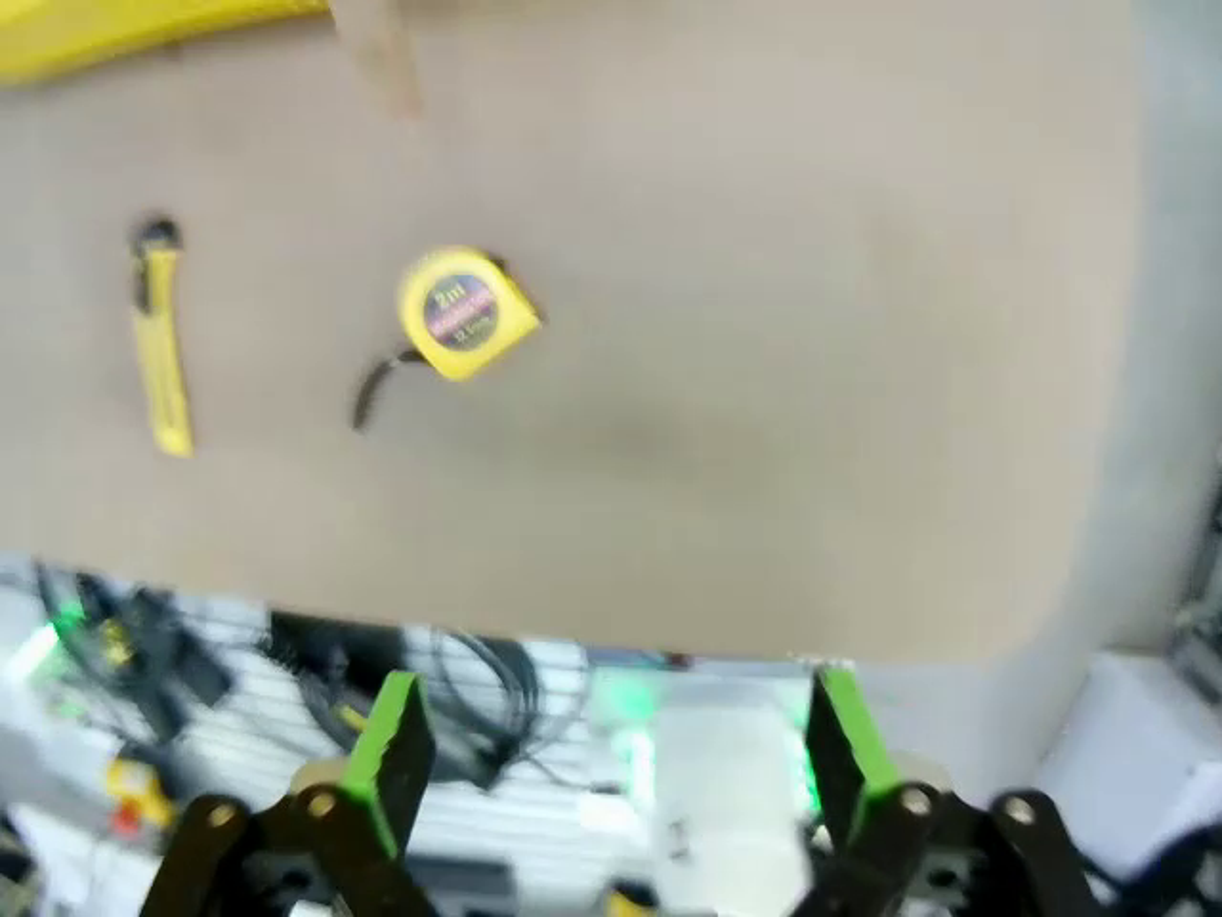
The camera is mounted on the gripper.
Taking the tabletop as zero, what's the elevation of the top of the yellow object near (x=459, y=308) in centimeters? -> about 2.2 centimeters
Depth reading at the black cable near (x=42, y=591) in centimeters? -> about 59.1 centimeters
